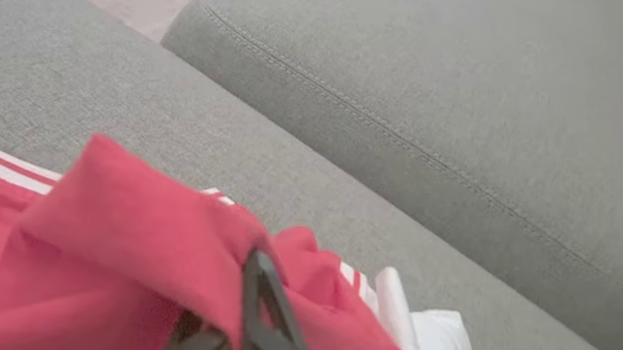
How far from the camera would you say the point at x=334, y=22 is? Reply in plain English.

Along the camera's viewing axis, the point at x=334, y=22 is 49.9 centimetres out.

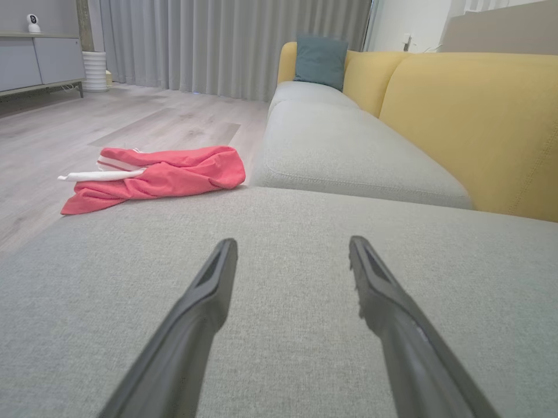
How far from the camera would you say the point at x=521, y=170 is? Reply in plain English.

Along the camera's viewing axis, the point at x=521, y=170 is 61.5 centimetres out.

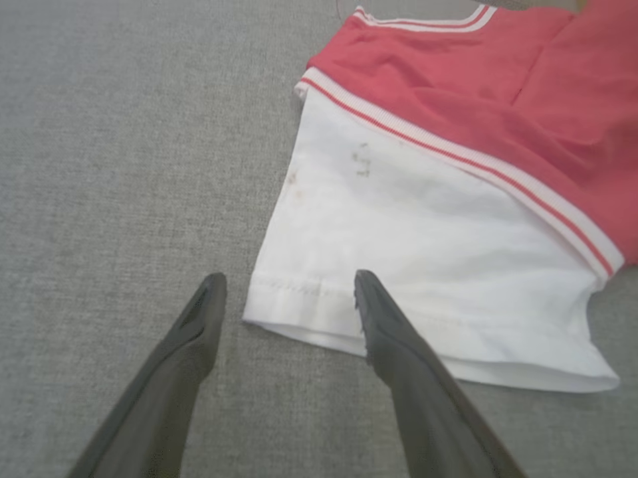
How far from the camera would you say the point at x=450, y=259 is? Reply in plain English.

Along the camera's viewing axis, the point at x=450, y=259 is 13.1 centimetres out.

